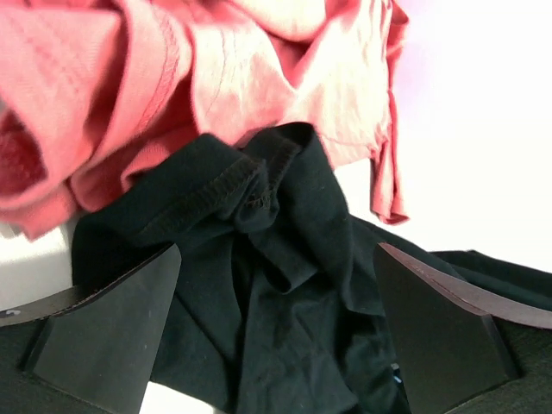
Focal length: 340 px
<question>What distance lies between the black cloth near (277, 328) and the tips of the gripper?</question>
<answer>3.9 in</answer>
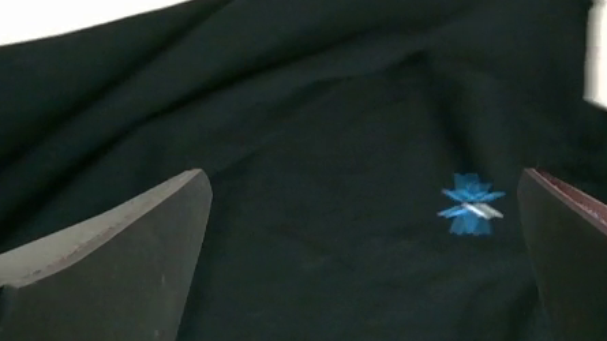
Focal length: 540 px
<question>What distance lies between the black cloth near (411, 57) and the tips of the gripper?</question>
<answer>10.4 in</answer>
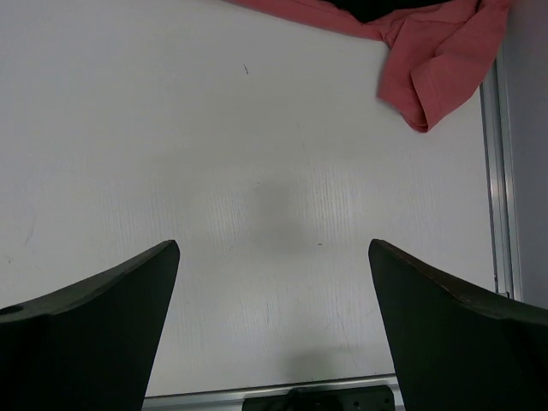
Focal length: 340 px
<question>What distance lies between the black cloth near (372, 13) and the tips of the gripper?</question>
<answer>15.1 in</answer>
